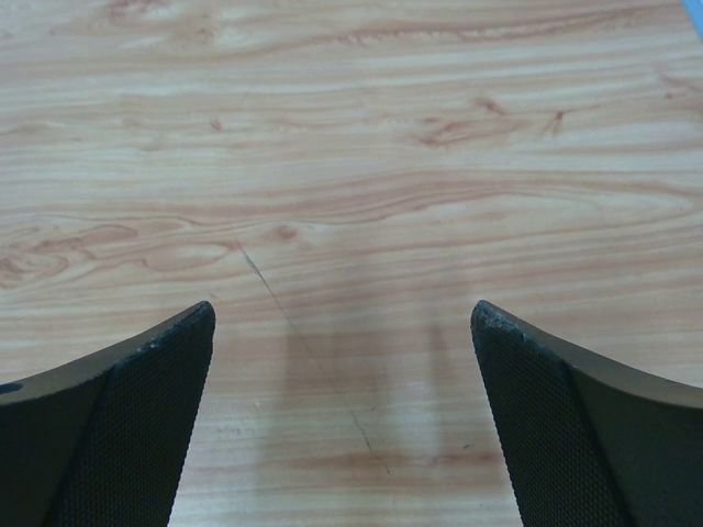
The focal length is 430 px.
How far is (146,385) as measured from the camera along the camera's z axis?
0.10m

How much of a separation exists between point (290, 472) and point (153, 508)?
80 mm

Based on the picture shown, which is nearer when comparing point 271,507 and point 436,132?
point 271,507

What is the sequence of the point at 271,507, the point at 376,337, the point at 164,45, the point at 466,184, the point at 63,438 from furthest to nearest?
the point at 164,45, the point at 466,184, the point at 376,337, the point at 271,507, the point at 63,438

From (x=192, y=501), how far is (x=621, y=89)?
313 millimetres

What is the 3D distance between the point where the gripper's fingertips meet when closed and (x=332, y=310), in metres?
0.05

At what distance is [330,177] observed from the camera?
23.1 centimetres

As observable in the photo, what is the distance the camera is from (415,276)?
0.21 meters

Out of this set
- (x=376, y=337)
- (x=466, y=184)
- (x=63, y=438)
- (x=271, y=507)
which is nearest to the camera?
(x=63, y=438)

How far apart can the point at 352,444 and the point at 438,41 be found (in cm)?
24.1

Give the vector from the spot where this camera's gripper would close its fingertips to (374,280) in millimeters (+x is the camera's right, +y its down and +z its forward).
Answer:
(14, -11, 59)

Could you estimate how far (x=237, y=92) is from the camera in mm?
255

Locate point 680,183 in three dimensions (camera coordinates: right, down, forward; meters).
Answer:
(0.179, -0.042, 0.225)

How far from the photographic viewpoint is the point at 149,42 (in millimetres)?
273

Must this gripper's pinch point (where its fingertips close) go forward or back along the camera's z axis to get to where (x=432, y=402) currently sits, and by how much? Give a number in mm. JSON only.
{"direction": "forward", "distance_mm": 36}

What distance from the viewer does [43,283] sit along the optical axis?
21.1cm

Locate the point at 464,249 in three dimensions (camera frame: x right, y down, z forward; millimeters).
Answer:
(59, -6, 213)

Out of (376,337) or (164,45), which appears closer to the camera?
(376,337)

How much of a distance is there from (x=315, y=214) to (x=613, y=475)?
0.17 metres

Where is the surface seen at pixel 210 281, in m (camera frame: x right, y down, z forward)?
(-0.067, 0.010, 0.209)

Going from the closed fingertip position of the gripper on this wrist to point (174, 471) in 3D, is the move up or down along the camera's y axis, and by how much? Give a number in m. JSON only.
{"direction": "down", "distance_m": 0.038}

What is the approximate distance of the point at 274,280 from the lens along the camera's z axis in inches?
8.22

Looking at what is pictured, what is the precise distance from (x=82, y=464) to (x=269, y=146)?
0.630ft

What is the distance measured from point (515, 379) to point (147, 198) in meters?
0.20

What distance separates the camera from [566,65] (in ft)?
0.85

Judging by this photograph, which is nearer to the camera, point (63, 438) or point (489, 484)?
point (63, 438)

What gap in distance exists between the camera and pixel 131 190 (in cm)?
23.1
